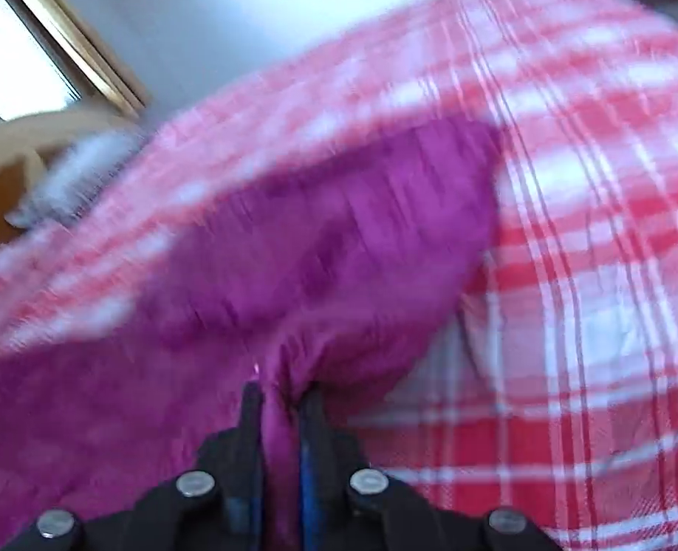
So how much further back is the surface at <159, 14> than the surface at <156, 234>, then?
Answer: 1416 mm
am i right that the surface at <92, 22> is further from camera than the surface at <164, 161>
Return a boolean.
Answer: true
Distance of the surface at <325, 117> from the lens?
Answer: 756 mm
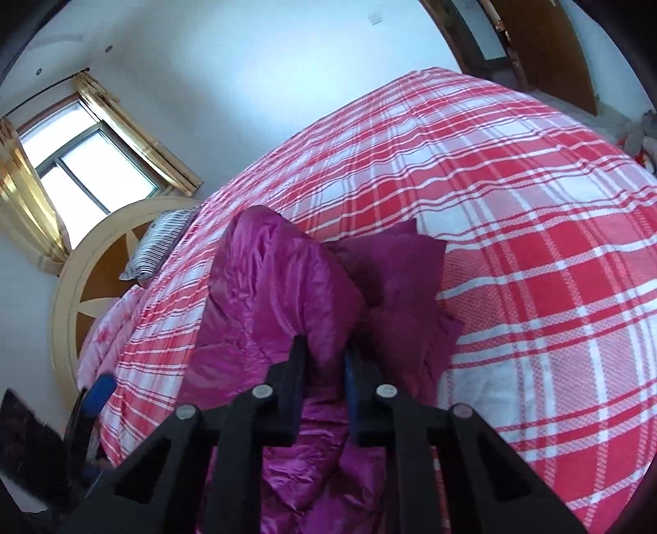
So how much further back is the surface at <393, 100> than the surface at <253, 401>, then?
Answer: 514 mm
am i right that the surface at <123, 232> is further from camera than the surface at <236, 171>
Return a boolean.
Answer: false
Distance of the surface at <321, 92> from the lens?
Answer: 1609 mm
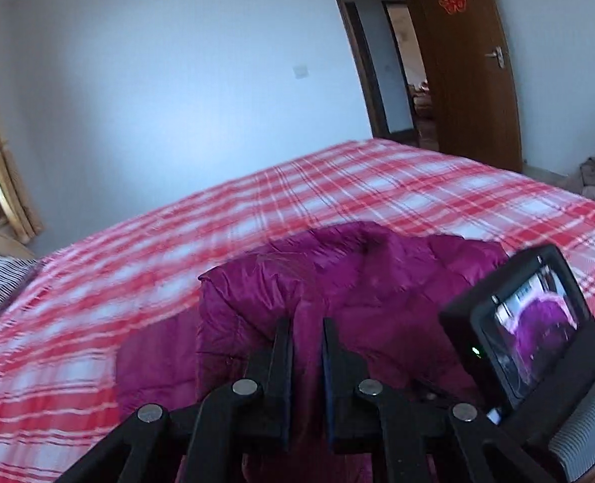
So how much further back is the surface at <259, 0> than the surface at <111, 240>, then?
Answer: 685 mm
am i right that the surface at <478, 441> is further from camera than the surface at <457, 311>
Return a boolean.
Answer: false
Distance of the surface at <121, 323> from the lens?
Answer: 454 mm
